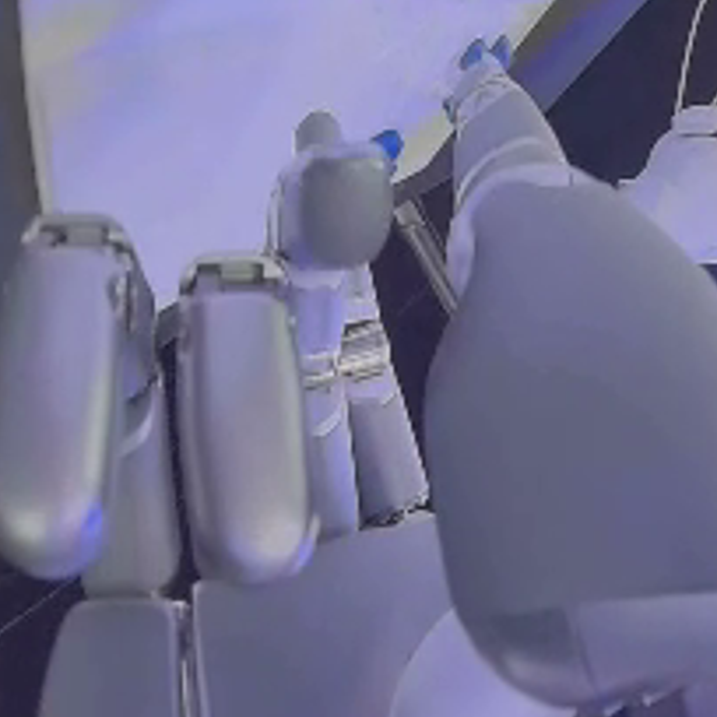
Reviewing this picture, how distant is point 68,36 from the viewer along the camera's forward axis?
11.8cm

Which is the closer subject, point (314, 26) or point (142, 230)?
point (314, 26)

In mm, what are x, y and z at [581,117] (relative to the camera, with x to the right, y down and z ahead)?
(422, -360, 778)

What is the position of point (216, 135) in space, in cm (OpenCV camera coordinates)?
(-7.0, -8.2, 21.1)

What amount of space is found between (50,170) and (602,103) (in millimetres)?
869

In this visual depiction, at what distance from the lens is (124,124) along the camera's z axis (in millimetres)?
166

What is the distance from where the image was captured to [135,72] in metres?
0.15

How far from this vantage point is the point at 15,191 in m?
0.16

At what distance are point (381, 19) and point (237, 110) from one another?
83 mm

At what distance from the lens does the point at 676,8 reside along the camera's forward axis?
22.24 inches

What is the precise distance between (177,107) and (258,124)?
5.7 cm

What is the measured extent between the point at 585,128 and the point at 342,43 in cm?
74.8

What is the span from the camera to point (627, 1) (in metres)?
0.51

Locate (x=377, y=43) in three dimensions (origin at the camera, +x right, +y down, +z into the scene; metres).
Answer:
(0.007, -0.136, 0.233)

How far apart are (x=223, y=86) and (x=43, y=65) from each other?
3.19 inches

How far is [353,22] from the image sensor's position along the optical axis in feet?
0.67

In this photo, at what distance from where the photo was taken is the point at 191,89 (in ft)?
0.57

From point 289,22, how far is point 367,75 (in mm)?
89

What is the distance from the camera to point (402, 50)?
0.844 ft
